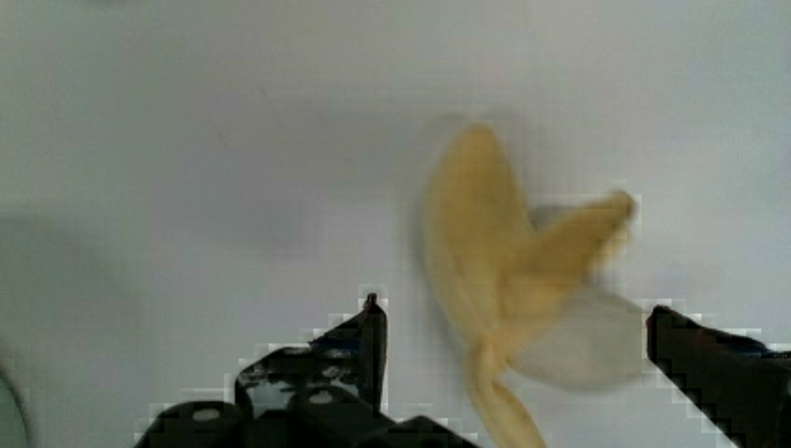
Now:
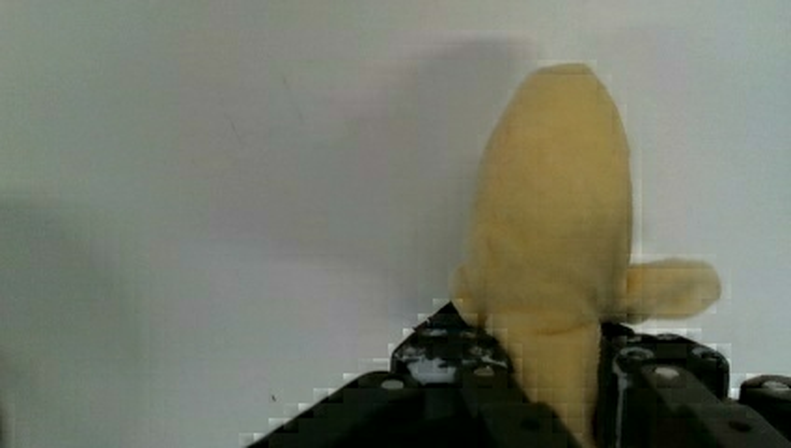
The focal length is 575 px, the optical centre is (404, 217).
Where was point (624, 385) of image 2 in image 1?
on the gripper
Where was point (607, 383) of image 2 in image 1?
on the gripper
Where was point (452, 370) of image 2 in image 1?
on the gripper
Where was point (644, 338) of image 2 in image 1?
on the gripper
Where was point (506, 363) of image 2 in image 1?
on the gripper
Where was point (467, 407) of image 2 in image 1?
on the gripper
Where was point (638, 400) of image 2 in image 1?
on the gripper
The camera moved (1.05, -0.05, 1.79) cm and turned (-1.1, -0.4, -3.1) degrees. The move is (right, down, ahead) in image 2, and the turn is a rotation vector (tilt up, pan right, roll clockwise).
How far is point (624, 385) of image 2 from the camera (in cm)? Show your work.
Match in image 1: it moves with the camera, so can't triangulate
Depth ≈ 12.4 cm
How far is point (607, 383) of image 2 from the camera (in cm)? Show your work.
Match in image 1: it moves with the camera, so can't triangulate
Depth ≈ 13.2 cm
